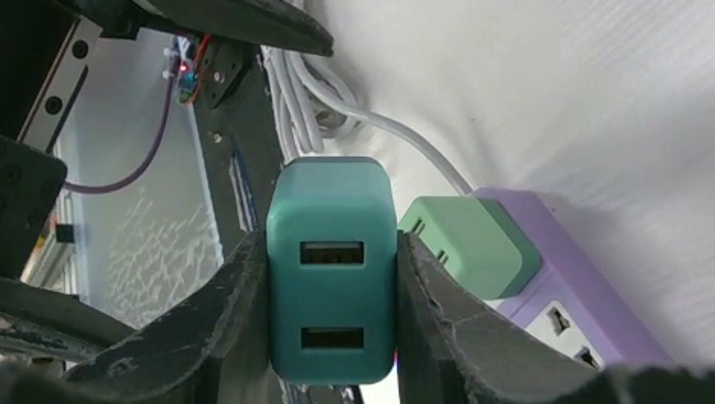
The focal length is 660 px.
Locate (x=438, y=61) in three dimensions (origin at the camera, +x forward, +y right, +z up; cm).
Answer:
(37.4, 4.6, 8.1)

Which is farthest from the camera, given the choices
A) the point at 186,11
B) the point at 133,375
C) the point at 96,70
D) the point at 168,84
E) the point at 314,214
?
the point at 96,70

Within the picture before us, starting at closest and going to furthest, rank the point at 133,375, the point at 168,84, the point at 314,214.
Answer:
1. the point at 133,375
2. the point at 314,214
3. the point at 168,84

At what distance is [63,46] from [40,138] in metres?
0.03

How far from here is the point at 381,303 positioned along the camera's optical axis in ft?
0.43

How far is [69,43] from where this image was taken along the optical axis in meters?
0.20

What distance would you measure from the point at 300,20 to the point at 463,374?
117 mm

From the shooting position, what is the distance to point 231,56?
0.56 m

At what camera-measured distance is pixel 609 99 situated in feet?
0.95

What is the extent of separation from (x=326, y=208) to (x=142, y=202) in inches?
24.90

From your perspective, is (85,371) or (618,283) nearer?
(85,371)

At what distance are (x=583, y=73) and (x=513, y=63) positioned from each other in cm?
4.1

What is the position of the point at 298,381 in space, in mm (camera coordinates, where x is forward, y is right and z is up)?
(136, -12, -37)

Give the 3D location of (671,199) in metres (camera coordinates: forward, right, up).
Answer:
(0.266, 0.126, 0.001)

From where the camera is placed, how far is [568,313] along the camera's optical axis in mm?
264

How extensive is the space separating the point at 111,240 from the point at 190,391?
0.77m

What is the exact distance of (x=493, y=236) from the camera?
0.27 metres

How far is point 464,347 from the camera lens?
0.08m

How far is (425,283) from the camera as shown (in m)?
0.11

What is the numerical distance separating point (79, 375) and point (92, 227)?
835mm

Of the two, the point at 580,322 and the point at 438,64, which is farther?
the point at 438,64

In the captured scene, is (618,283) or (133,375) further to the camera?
(618,283)

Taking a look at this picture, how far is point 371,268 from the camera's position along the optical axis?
12.9 centimetres
